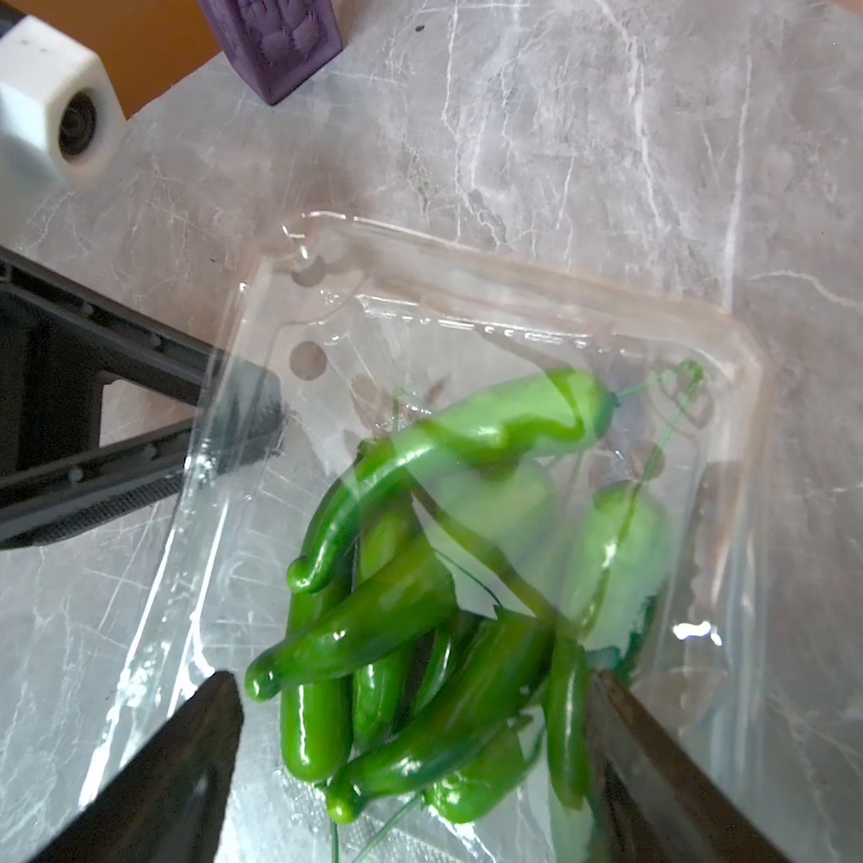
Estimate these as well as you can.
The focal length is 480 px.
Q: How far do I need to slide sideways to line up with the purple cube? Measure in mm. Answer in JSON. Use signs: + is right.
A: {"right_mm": -72}
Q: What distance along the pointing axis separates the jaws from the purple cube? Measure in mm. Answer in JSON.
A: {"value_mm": 261}
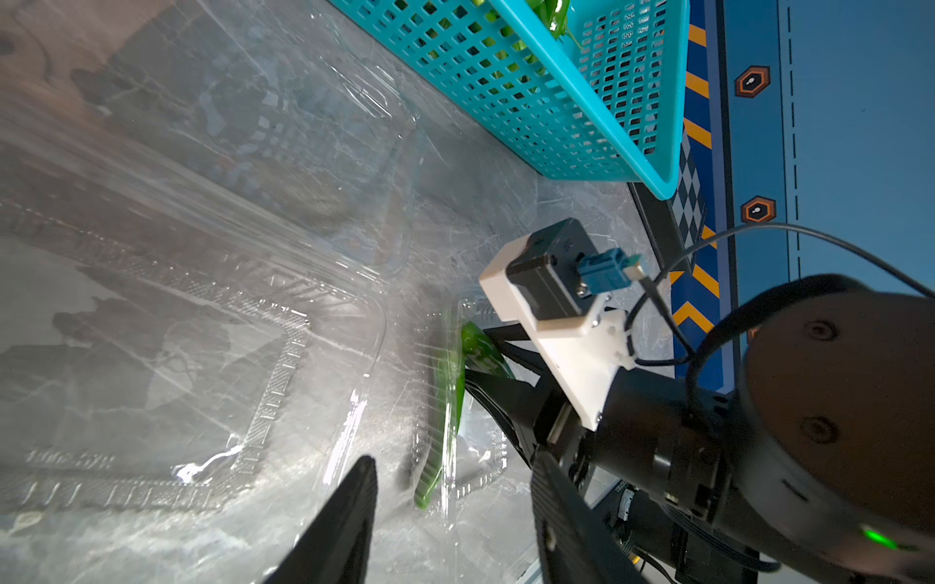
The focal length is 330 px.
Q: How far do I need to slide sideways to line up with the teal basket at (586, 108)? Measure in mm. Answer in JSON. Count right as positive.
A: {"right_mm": 72}
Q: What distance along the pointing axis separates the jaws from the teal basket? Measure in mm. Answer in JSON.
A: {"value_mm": 145}
